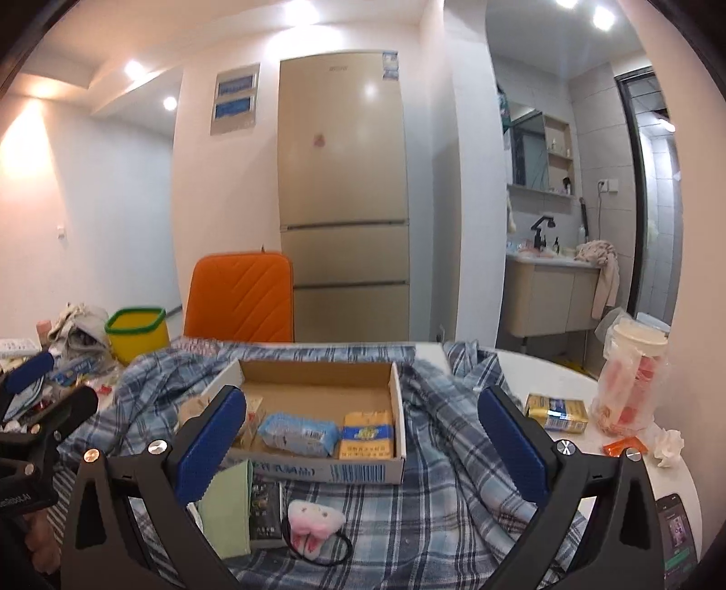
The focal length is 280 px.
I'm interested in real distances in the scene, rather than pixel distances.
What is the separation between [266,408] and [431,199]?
60.08 inches

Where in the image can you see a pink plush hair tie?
[313,526]

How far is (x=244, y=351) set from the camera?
1.632 feet

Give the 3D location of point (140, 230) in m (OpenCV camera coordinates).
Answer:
(-2.451, -0.833, 2.266)

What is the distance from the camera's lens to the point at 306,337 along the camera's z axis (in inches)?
46.76

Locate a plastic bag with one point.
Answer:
[633,377]

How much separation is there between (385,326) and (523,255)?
0.833 meters

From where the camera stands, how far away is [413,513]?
0.191 m

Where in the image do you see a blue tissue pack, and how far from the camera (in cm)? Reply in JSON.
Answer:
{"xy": [296, 434], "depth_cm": 26.4}

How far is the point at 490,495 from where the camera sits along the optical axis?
174 millimetres

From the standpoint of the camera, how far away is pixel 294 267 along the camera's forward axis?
1.103 meters

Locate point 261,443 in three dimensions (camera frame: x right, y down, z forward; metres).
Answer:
(-0.115, 0.156, 0.276)

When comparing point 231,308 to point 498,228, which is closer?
point 231,308

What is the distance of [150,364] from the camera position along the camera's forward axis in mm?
347

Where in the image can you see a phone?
(676,535)

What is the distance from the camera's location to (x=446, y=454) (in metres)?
0.252

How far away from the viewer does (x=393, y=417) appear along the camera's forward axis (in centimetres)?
31.5

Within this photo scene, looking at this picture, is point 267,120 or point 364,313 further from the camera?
point 267,120

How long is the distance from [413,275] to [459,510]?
1.558 meters

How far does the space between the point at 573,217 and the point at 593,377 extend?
116.3 cm

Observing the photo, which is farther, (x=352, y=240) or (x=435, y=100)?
(x=435, y=100)
